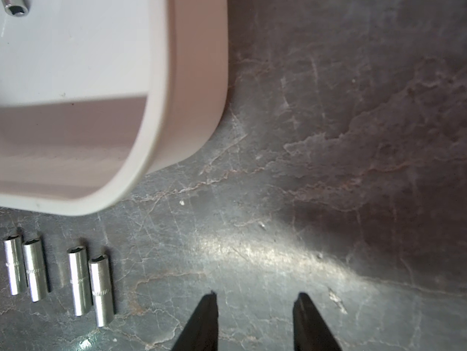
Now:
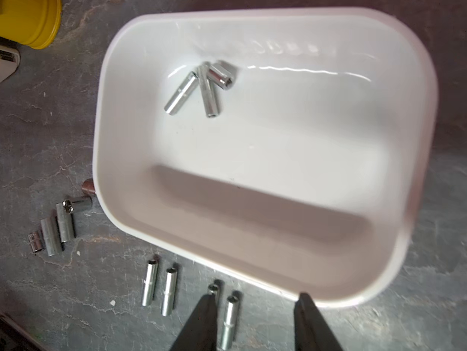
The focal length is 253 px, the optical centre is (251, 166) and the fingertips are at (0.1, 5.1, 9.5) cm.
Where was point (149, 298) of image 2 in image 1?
[20, 284]
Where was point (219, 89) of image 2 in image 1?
out of view
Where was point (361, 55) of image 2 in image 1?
out of view
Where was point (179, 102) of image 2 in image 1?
out of view
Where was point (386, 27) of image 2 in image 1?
out of view
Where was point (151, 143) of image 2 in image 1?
out of view
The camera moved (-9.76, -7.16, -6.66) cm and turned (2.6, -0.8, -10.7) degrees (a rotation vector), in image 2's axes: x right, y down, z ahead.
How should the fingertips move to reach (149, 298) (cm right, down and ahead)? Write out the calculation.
In image 1: (20, 284)
Lens distortion: small
Without the rotation = (20, 284) rotated by (-2.6, 0.8, 10.7) degrees = (3, 251)
Disparity in x = 3 − 149 = -146 px
Pixels from centre = 3 − 251 = -248 px
Depth = (focal length × move right − pixels from centre × move ahead) / disparity = (253 × (-9.76) − (-248) × (-6.66)) / (-146) = (-2469.28 − 1651.68) / (-146) = -4120.96 / (-146) = 28.2 cm
Right of the camera ≈ -11.3 cm
Down from the camera ≈ 13.7 cm
From the fingertips = (right, down, depth) − fingertips = (-11.3, 13.7, 28.2) − (0.1, 5.1, 9.5) = (-11.4, 8.6, 18.7) cm
Would closing now pinch that exact spot? no
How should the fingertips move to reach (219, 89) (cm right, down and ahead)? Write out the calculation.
In image 1: out of view, so can't triangulate
Depth ≈ 24.5 cm
Right of the camera ≈ -3.1 cm
Down from the camera ≈ -7.0 cm
From the fingertips = (right, down, depth) − fingertips = (-3.1, -7.0, 24.5) − (0.1, 5.1, 9.5) = (-3.2, -12.1, 15.0) cm
Would closing now pinch that exact spot? no
